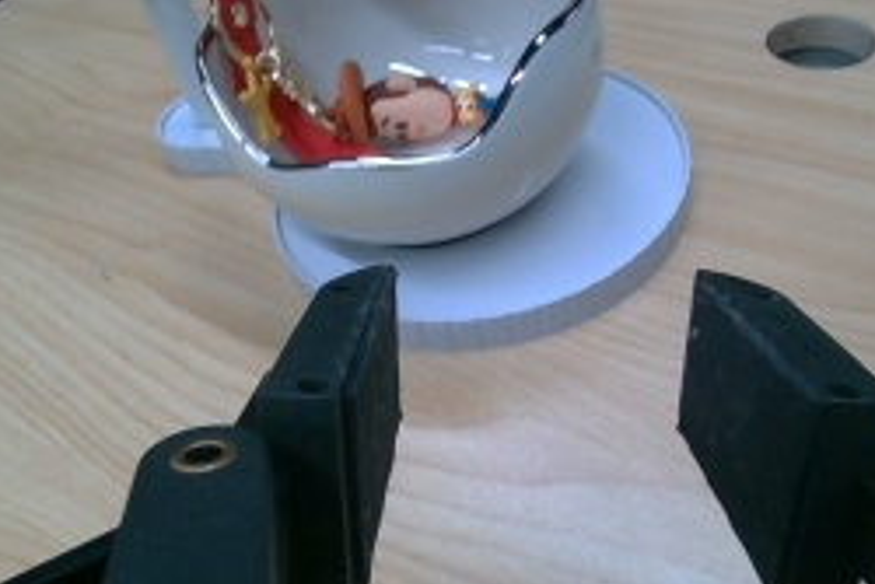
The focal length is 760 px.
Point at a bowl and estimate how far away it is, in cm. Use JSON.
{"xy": [397, 57], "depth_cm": 30.4}
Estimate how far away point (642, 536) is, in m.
0.208
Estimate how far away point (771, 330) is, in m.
0.086
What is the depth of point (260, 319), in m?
0.287
